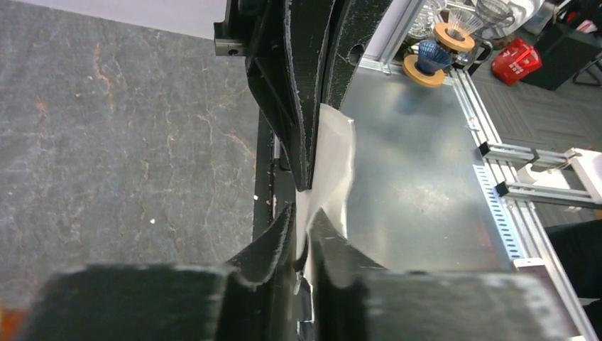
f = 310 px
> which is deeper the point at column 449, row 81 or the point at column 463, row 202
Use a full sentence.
Between the point at column 449, row 81 and the point at column 463, row 202, the object deeper in the scene is the point at column 449, row 81.
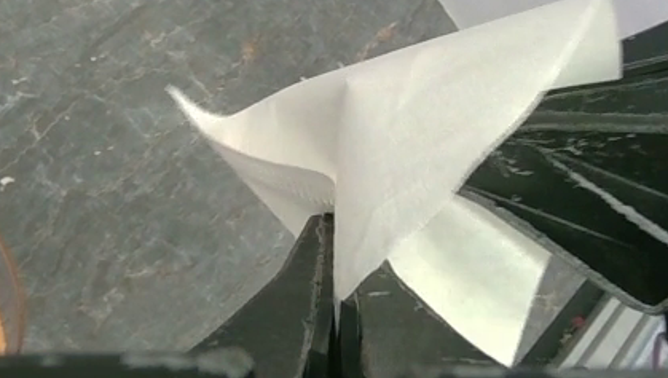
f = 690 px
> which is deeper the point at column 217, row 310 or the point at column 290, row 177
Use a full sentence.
Between the point at column 217, row 310 and the point at column 290, row 177, the object deeper in the scene is the point at column 217, row 310.
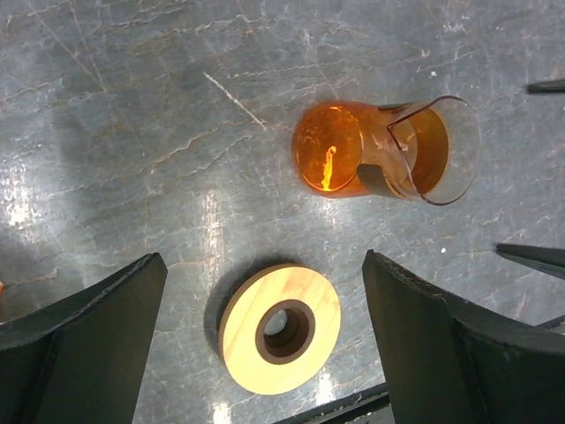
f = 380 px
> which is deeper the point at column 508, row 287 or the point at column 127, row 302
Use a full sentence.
Between the point at column 508, row 287 and the point at column 127, row 302, the object deeper in the scene is the point at column 508, row 287.
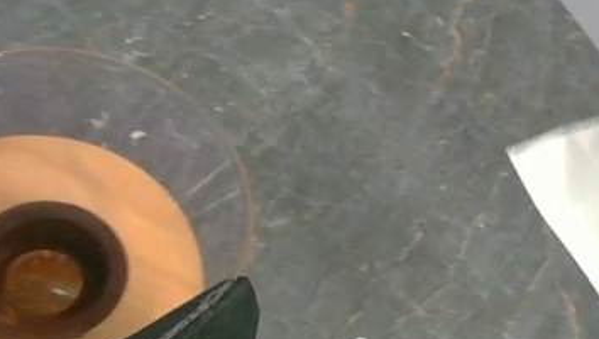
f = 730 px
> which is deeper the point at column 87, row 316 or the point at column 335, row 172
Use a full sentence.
Between the point at column 87, row 316 and the point at column 335, row 172, the object deeper in the scene is the point at column 335, row 172.
